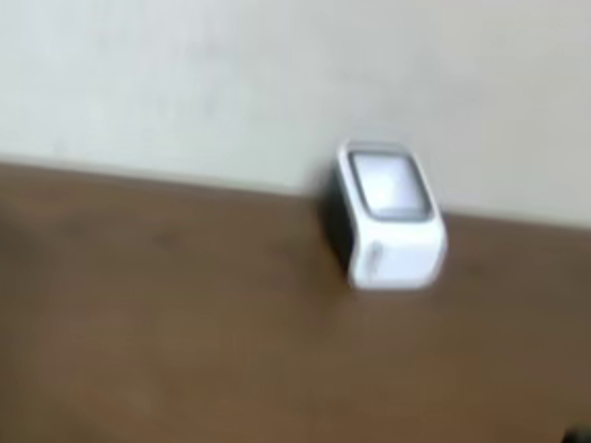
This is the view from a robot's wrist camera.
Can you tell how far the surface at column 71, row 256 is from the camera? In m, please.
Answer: approximately 0.549 m
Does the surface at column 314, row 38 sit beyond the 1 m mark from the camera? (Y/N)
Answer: N
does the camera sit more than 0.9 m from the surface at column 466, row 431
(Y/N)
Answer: N
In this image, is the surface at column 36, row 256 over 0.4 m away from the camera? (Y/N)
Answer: Y
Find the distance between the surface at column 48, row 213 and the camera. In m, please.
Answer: approximately 0.589 m
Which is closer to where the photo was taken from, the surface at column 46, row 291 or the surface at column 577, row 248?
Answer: the surface at column 46, row 291
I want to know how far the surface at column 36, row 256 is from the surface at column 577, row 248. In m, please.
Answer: approximately 0.568 m
